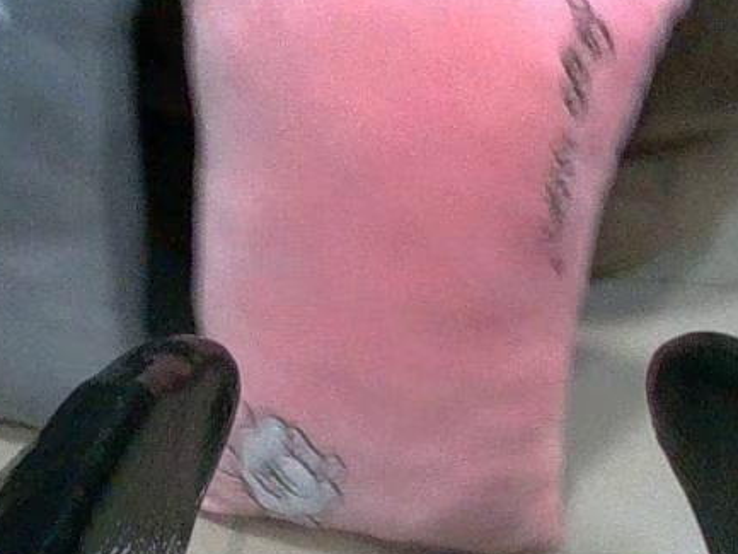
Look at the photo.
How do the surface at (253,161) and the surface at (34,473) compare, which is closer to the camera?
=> surface at (34,473)
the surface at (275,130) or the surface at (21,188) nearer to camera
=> surface at (275,130)
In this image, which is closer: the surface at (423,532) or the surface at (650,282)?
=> surface at (423,532)
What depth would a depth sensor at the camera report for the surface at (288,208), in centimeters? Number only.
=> 38.9
